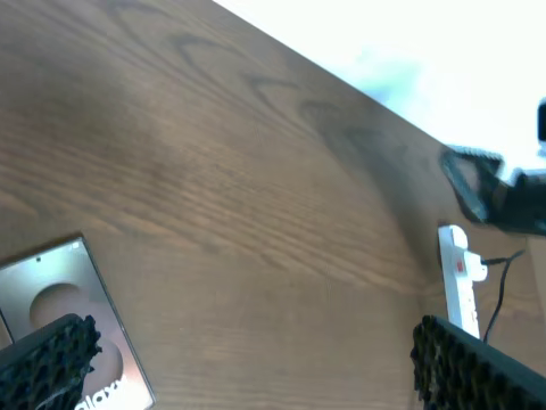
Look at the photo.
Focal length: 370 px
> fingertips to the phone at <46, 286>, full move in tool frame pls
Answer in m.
left by 0.173, down by 0.122, forward by 0.172
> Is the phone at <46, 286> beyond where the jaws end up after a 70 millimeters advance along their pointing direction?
yes
